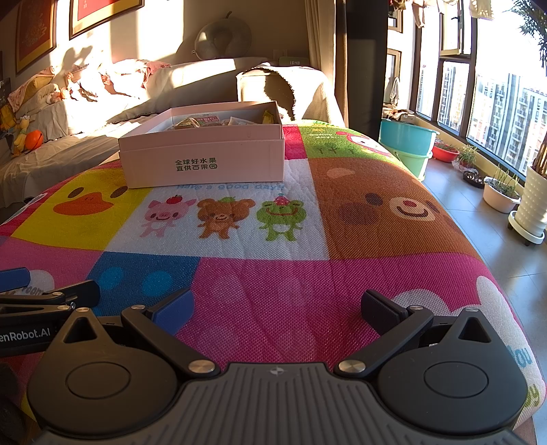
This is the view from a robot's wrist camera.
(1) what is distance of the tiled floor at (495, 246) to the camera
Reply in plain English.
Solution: About 102.6 centimeters from the camera.
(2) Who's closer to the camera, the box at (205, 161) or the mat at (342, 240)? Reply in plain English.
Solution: Looks like the mat.
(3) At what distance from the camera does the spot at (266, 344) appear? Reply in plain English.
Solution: Around 12.7 centimeters.
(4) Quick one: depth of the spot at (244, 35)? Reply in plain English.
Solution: It's 108.6 centimeters away.
